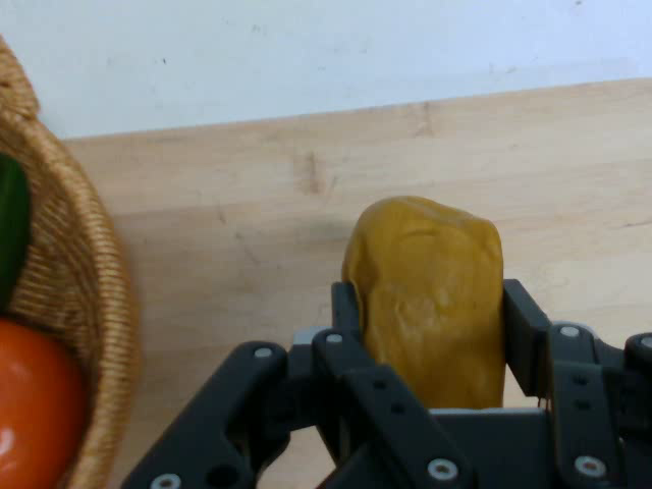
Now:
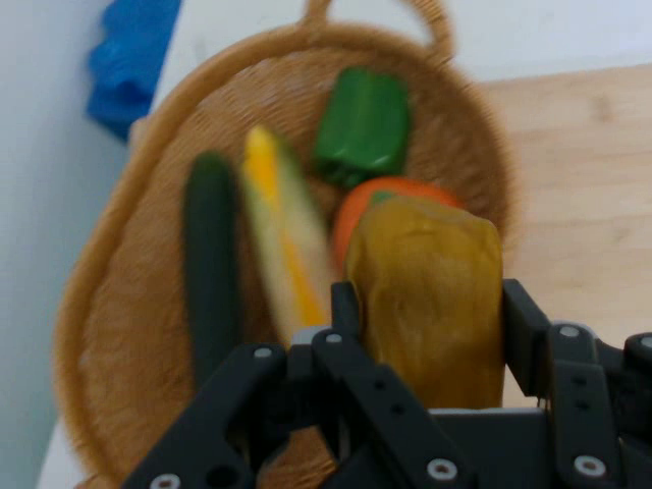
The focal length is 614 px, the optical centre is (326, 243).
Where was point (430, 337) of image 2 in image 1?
moved
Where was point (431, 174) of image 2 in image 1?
[67, 274]
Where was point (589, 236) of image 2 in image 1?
hidden
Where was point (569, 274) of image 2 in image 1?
hidden
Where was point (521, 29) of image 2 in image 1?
[215, 52]
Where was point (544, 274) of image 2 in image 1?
hidden
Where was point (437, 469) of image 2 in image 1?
on the gripper
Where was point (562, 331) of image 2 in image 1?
on the gripper
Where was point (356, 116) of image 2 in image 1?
out of view
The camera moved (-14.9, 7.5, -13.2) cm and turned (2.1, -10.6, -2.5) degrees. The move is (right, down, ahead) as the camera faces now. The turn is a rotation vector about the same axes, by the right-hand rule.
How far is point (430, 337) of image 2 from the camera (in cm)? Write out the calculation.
Same point in image 1: it moved, so can't triangulate
Estimated depth ≈ 17.0 cm
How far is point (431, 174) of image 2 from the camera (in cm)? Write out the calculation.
Same point in image 1: (67, 274)
Lens distortion: small
Without the rotation = (67, 274) rotated by (-2.1, 10.6, 2.5) degrees = (191, 286)
Disparity in x = 191 - 431 = -240 px
Pixels from centre = 191 - 326 = -135 px
Depth = (focal length · move right - pixels from centre · move ahead) / disparity = (614 · (-14.9) - (-135) · (-13.2)) / (-240) = (-9148.6 - 1782) / (-240) = -10930.6 / (-240) = 45.5 cm
